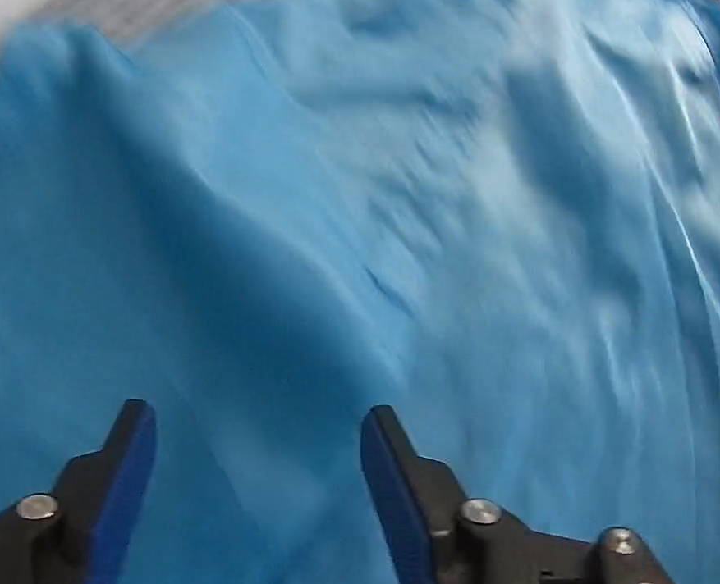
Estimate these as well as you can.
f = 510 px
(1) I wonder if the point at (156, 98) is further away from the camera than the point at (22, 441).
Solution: yes
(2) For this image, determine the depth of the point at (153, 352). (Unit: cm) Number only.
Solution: 16.3
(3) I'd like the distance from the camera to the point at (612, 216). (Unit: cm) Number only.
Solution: 20.1
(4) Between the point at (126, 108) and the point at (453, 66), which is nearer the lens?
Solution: point at (126, 108)
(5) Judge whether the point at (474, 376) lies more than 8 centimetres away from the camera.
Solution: yes
